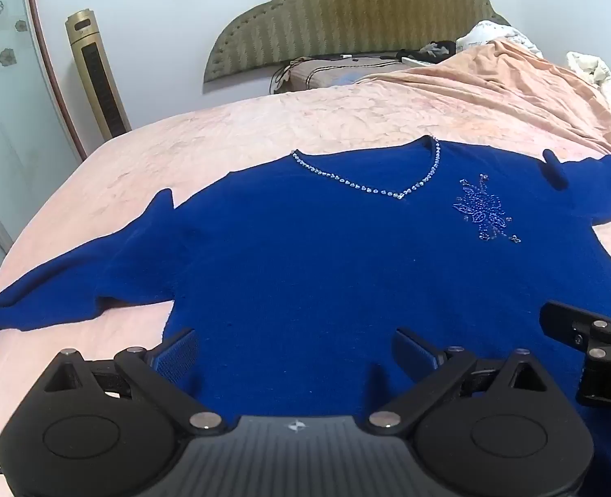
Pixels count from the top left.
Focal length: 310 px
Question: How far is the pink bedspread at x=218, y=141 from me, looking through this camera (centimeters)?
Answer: Depth: 48.7cm.

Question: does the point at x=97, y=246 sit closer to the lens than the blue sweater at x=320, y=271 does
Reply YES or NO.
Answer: NO

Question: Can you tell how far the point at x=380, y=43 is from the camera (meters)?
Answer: Somewhere near 1.307m.

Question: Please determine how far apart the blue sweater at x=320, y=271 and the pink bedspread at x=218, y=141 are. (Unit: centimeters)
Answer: About 35.7cm.

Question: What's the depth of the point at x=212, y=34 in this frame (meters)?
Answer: It's roughly 1.103m from the lens.

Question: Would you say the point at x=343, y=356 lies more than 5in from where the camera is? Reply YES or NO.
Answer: YES

